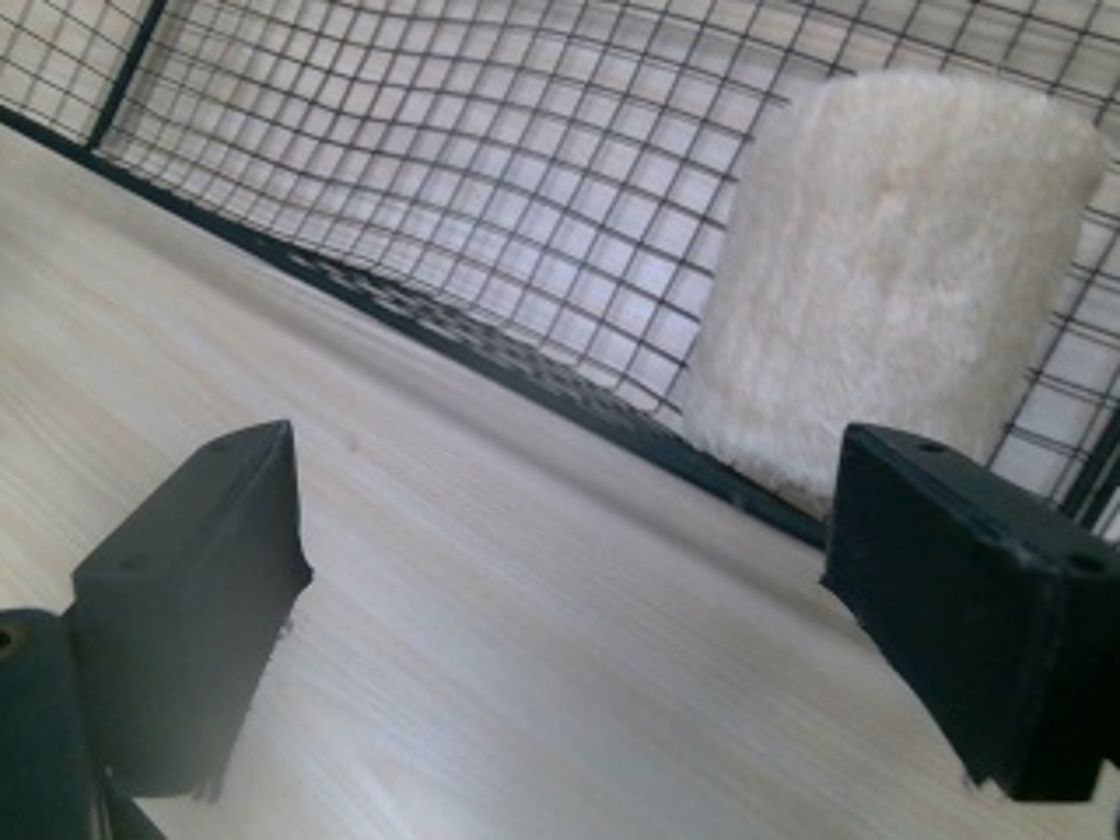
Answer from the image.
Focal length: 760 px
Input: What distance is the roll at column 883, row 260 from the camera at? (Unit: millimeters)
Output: 136
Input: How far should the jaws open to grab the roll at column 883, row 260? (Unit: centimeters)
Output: 6.2
